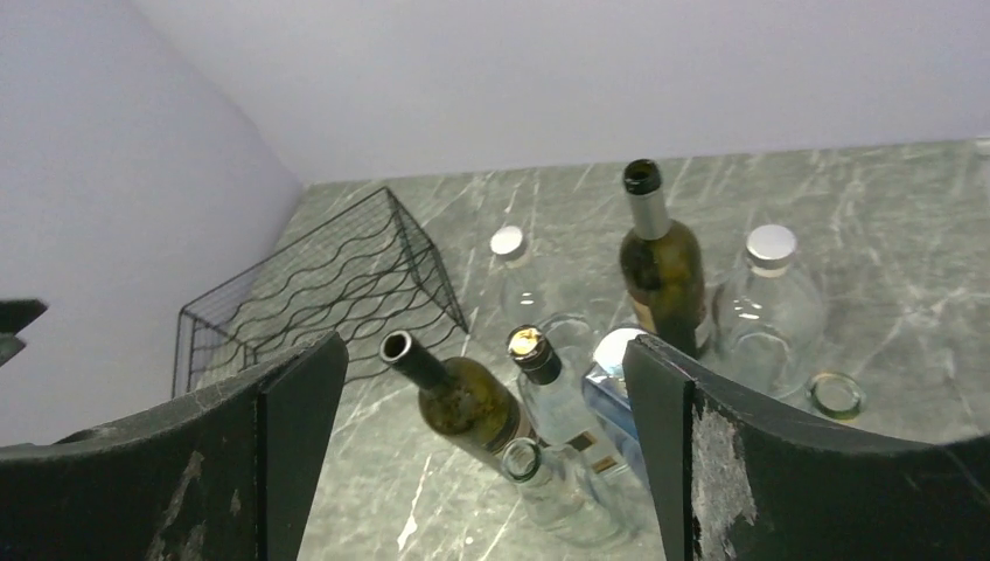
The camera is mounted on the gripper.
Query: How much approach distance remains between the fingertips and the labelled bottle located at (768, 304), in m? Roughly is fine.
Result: 0.17
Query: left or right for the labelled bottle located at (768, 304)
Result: right
